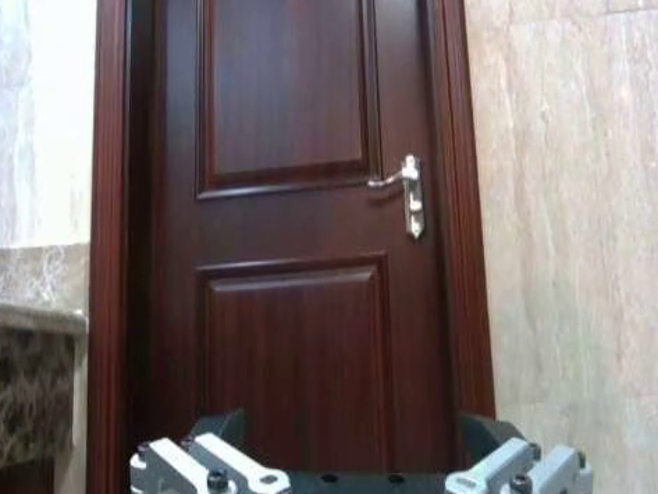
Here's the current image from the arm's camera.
Range to the door at (x=297, y=210)?
=> 108.9 centimeters or so.
From this vantage point, how far off is pixel (x=309, y=166)?
=> Its depth is about 110.3 centimeters.
I'd like the distance from the camera to pixel (x=132, y=312).
=> Close to 101.8 centimeters.
